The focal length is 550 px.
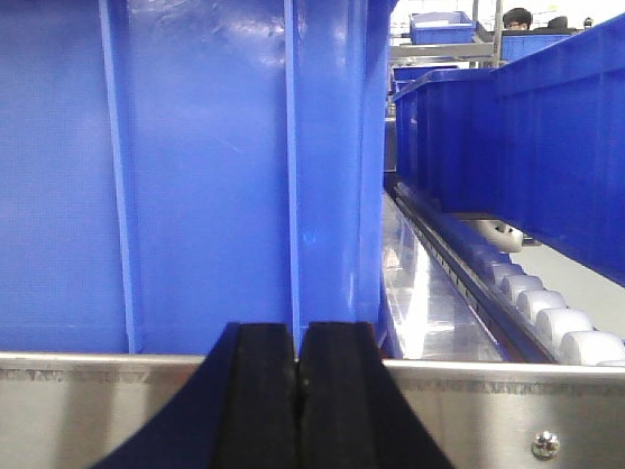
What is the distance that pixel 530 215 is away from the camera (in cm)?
48.9

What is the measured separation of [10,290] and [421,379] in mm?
161

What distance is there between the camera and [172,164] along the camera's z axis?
20.4cm

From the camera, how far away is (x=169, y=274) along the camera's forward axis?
21.5 centimetres

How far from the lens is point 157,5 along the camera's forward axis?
0.621 ft

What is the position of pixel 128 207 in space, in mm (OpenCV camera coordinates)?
(-68, -10, 202)

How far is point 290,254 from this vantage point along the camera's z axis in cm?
21.2

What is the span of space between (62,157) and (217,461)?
0.545ft

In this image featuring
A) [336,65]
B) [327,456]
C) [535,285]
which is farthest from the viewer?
[535,285]

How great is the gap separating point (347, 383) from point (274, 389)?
0.038 ft

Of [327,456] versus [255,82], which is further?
[255,82]

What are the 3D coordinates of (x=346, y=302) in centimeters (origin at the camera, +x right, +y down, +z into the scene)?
(1.4, 2.8, 23.1)

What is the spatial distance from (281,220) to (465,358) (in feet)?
0.375

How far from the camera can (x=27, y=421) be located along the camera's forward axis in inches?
8.56

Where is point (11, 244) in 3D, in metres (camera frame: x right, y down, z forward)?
(-0.117, 0.004, 0.213)

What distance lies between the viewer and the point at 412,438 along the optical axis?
0.254ft

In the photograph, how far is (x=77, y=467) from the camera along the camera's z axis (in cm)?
21.2

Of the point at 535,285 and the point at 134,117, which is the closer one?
the point at 134,117

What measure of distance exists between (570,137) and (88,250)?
337 mm

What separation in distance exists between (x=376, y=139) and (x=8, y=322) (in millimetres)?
163

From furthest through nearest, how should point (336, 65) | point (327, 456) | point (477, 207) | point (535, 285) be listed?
point (477, 207)
point (535, 285)
point (336, 65)
point (327, 456)

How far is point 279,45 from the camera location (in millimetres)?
191

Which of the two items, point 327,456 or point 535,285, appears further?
point 535,285
